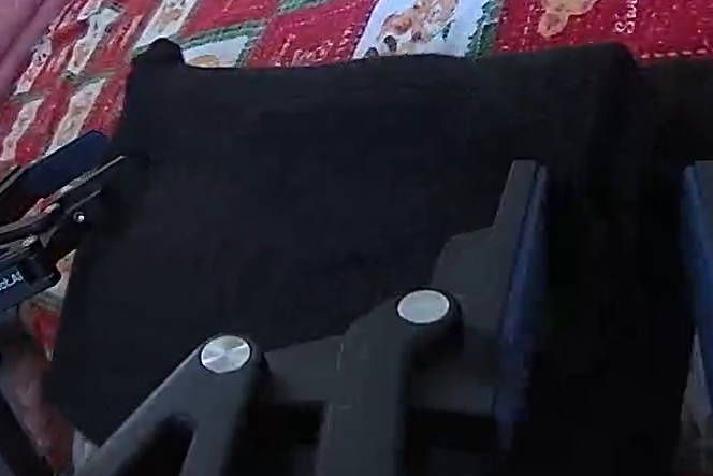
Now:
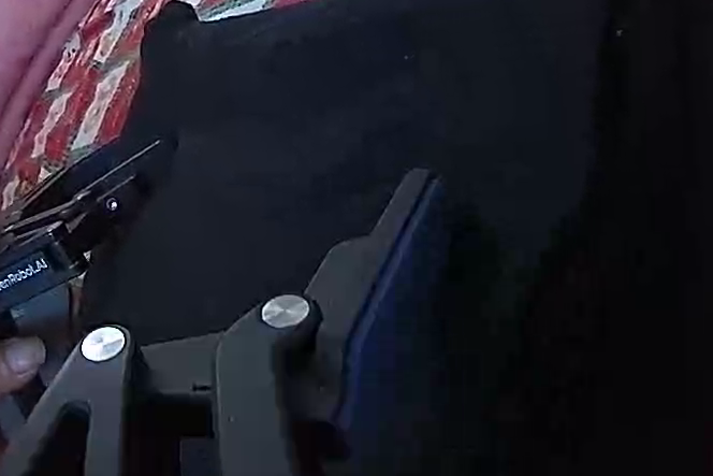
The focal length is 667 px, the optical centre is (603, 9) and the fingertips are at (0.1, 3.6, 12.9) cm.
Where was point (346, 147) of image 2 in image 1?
[335, 215]
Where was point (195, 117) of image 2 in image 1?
[185, 166]
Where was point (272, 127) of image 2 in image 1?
[266, 190]
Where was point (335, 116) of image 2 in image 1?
[326, 186]
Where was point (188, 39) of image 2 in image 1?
[174, 86]
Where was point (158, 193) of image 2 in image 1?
[134, 225]
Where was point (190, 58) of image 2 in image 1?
[179, 106]
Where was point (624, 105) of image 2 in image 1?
[604, 209]
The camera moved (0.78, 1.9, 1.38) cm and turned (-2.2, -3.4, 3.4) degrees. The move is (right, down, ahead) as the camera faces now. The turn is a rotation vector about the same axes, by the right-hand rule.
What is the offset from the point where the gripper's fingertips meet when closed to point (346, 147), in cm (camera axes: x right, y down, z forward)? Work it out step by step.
Same point in image 1: (335, 215)
Lens distortion: too large to triangulate
Depth ≈ 16.1 cm
Right of the camera ≈ -6.7 cm
Down from the camera ≈ 3.6 cm
Offset = (right, down, depth) - fingertips = (-6.7, 3.6, 16.1) - (0.1, 3.6, 12.9) = (-6.8, 0.0, 3.2) cm
Is that point where the fingertips would close? no
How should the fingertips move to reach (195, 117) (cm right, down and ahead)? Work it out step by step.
Same point in image 1: (185, 166)
Lens distortion: too large to triangulate
Depth ≈ 21.1 cm
Right of the camera ≈ -15.1 cm
Down from the camera ≈ 4.0 cm
Offset = (right, down, depth) - fingertips = (-15.1, 4.0, 21.1) - (0.1, 3.6, 12.9) = (-15.2, 0.4, 8.2) cm
Is that point where the fingertips would close? no
